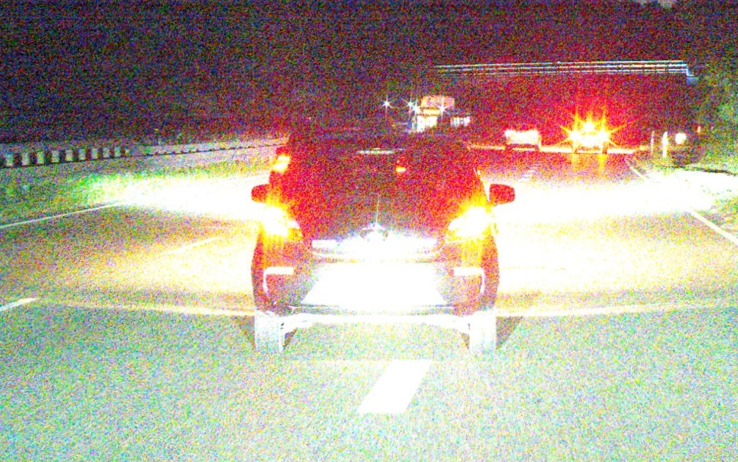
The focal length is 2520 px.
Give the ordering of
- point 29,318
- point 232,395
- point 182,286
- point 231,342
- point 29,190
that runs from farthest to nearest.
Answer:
point 29,190 → point 182,286 → point 29,318 → point 231,342 → point 232,395

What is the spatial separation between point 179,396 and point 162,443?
2.27 m

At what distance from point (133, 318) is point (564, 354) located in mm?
4537

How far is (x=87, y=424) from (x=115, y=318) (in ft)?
23.8

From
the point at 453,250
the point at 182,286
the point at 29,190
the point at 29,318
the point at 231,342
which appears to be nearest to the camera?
the point at 453,250

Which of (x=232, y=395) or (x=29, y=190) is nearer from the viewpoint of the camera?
(x=232, y=395)

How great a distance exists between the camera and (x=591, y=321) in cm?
2002

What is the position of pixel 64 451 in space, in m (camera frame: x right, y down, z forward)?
(-1.42, 1.02, 11.89)

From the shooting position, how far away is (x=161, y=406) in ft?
45.5

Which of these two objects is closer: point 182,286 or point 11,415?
point 11,415

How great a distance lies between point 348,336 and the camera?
51.8 feet

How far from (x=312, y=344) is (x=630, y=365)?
2133 millimetres

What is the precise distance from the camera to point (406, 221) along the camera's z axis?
1551 cm

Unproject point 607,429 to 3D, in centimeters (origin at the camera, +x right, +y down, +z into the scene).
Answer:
(121, 100, 1281)

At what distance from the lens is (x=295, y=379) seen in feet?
50.6

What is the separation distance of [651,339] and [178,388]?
183 inches

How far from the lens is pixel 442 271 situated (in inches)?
607

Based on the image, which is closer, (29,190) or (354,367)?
(354,367)

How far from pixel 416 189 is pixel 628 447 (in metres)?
3.88

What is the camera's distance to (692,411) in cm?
1367

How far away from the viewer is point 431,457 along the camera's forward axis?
11.8 meters

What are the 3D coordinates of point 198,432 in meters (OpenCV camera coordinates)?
(-0.85, 0.99, 12.64)

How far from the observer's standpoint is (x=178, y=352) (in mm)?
17137
